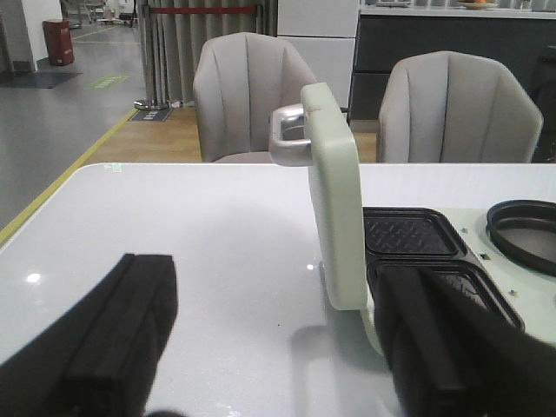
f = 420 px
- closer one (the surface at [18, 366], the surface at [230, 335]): the surface at [18, 366]
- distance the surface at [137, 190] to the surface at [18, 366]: 73.7 cm
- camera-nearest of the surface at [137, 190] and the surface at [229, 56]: the surface at [137, 190]
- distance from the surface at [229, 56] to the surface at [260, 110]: 23.9 cm
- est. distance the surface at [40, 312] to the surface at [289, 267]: 30.2 cm
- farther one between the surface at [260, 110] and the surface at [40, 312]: the surface at [260, 110]
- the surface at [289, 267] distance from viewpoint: 57.8 cm
